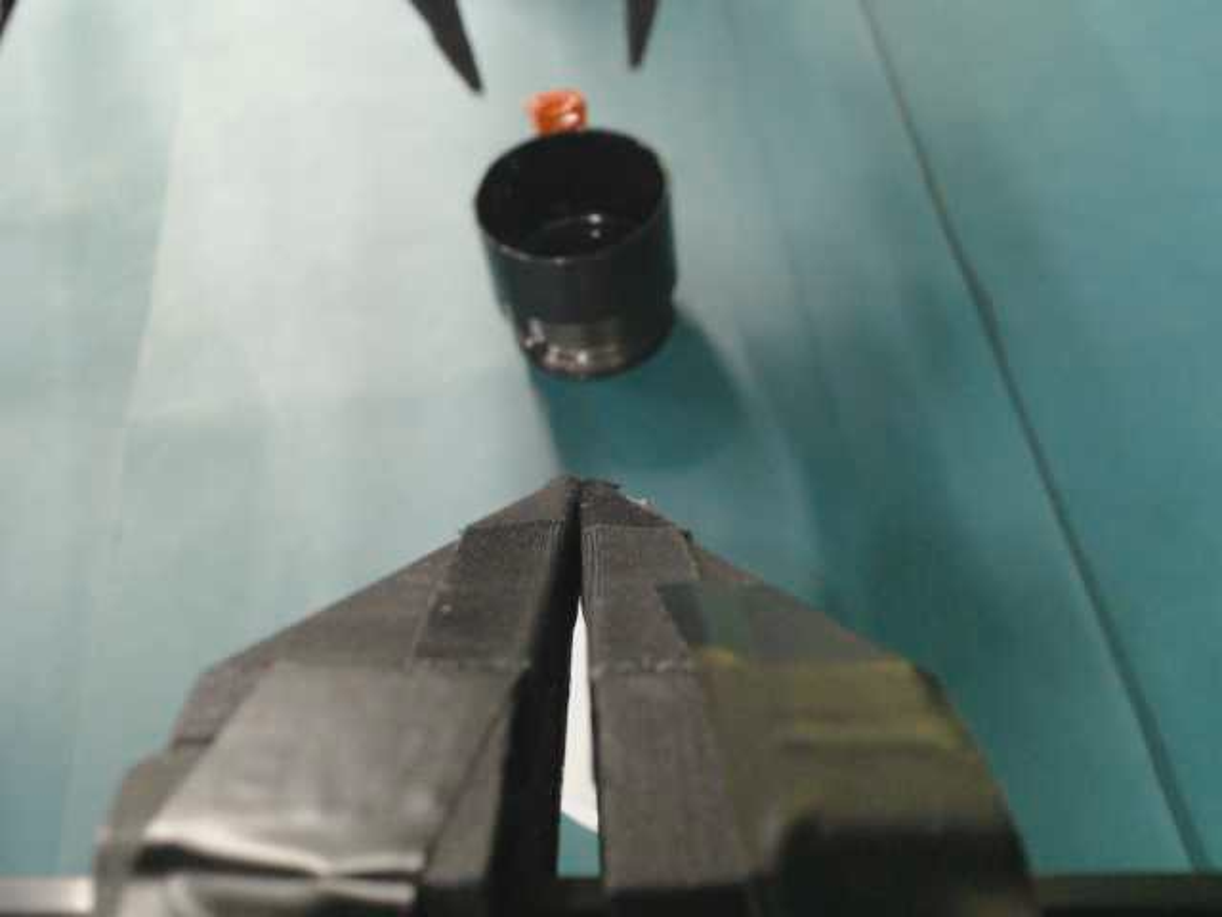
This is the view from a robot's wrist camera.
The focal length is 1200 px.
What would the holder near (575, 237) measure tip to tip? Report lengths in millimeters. approximately 93 mm
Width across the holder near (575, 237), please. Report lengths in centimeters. approximately 6.4 cm
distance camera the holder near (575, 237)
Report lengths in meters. approximately 0.483 m
